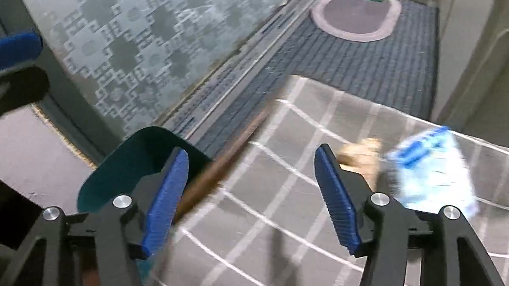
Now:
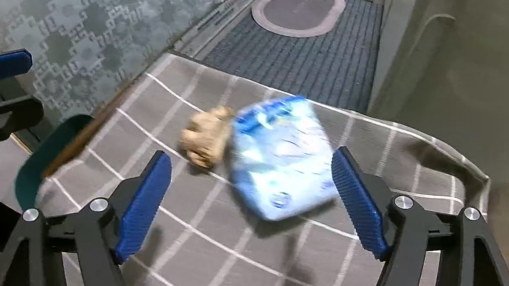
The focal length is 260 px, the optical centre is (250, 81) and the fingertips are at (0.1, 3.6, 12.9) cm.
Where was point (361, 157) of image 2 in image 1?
[485, 180]
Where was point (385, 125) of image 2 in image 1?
[503, 151]
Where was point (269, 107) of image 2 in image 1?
[423, 140]
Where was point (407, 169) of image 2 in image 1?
out of view
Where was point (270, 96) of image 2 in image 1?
[414, 126]
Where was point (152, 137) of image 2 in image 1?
[296, 173]
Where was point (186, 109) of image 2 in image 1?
[328, 140]
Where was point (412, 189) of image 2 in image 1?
out of view
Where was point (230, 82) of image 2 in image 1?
[371, 110]
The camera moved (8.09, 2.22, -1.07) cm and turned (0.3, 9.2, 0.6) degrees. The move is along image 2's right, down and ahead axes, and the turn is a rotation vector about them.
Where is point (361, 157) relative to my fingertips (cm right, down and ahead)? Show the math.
Match in image 1: (485, 180)
Lens distortion: too large to triangulate
Depth by eye: about 16.1 cm
Right of the camera: about 7.6 cm
Down from the camera: about 5.2 cm
Offset = (right, down, depth) - fingertips = (7.6, 5.2, 16.1) - (0.1, 3.6, 12.9) = (7.5, 1.6, 3.2) cm
Between the fingers? no
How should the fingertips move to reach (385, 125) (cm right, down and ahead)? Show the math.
Match in image 1: (503, 151)
Lens distortion: too large to triangulate
Depth by eye: about 15.9 cm
Right of the camera: about 9.2 cm
Down from the camera: about 3.0 cm
Offset = (right, down, depth) - fingertips = (9.2, 3.0, 15.9) - (0.1, 3.6, 12.9) = (9.1, -0.6, 3.0) cm
Between the fingers? no
